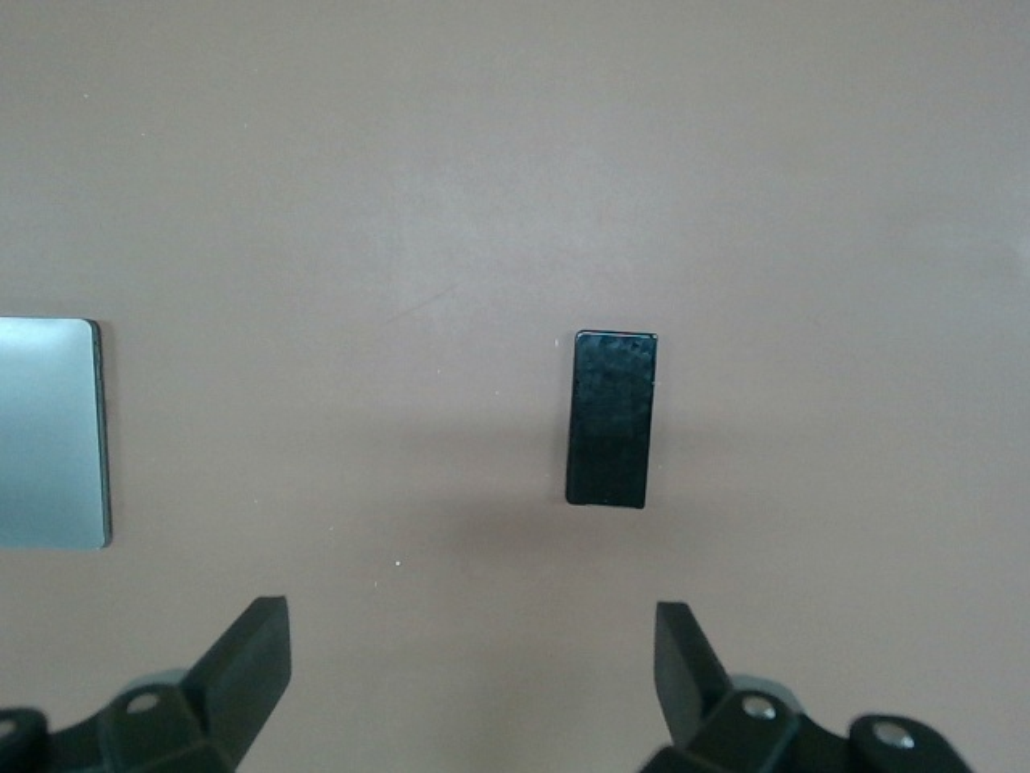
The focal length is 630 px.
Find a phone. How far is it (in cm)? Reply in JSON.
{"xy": [613, 369], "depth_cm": 55.1}
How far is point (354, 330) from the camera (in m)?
0.55
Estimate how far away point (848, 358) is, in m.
0.55
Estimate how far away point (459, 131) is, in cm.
53.5
